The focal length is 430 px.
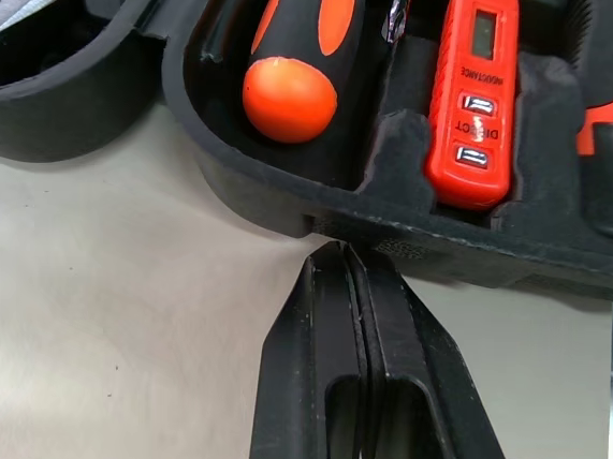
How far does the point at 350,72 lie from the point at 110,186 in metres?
0.07

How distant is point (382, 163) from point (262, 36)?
0.04m

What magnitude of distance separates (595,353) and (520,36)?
8.5cm

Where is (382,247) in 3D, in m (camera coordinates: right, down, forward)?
(0.015, 0.003, 0.081)

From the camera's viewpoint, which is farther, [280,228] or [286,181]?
[280,228]

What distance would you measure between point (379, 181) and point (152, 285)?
5.5cm

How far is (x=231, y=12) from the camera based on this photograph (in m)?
0.09

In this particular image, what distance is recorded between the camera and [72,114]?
0.303 ft

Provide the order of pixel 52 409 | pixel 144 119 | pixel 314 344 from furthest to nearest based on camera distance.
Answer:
pixel 144 119 → pixel 52 409 → pixel 314 344

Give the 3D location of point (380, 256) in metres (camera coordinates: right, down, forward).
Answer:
(0.015, 0.006, 0.087)

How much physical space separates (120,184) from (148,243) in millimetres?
17

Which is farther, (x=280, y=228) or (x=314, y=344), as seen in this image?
(x=280, y=228)

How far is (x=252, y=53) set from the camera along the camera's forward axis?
0.09m

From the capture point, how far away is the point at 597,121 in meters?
0.09

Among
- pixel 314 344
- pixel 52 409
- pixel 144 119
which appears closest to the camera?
pixel 314 344

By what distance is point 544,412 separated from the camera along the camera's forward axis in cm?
9.3

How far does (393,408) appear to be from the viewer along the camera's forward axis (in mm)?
60

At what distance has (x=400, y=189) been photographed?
0.264ft

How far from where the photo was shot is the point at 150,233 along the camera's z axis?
0.10 meters

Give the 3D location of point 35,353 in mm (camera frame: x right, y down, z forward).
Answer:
(-57, 26, 88)

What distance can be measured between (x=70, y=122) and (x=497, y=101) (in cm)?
9.4

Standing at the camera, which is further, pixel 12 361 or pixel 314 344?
pixel 12 361

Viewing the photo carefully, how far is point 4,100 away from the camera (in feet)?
0.27
